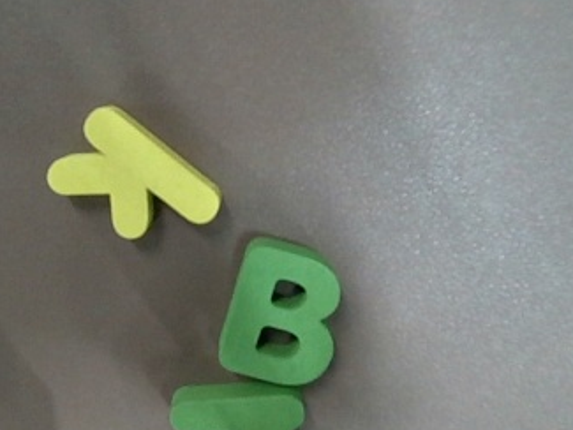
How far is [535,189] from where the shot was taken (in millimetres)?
153

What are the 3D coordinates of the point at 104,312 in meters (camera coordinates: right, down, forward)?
(-0.043, 0.023, 0.157)

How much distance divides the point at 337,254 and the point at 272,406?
0.125 ft

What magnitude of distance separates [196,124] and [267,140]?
0.016m

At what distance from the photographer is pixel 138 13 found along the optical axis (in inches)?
5.60

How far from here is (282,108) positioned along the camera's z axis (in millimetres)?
148

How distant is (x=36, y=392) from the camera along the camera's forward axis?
0.161 m

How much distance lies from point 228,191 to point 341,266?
0.031 meters

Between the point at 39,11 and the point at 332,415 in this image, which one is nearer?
the point at 39,11

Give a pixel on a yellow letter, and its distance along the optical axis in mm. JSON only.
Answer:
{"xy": [129, 175], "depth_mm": 143}

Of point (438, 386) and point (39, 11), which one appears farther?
point (438, 386)

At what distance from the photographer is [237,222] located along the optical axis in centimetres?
15.3

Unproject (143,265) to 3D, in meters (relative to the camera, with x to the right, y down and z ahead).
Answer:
(-0.033, 0.012, 0.155)

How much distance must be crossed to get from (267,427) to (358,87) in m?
0.080

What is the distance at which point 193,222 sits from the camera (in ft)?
0.501

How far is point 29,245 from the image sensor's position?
0.153 m

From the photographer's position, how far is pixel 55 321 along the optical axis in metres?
0.157
